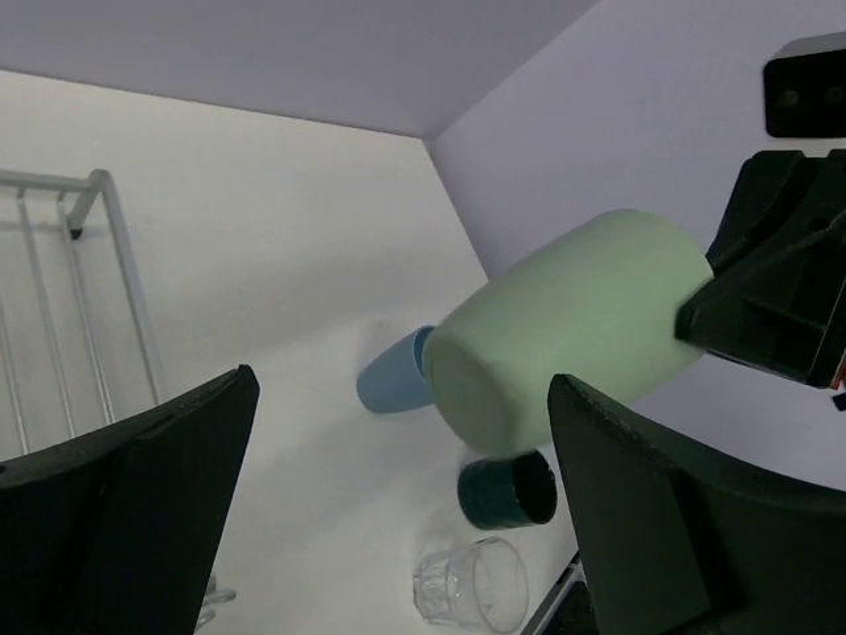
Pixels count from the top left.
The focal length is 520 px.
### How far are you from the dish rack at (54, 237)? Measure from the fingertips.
39 cm

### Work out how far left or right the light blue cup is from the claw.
left by 3 cm

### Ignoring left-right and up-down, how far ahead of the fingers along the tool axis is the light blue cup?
20 cm

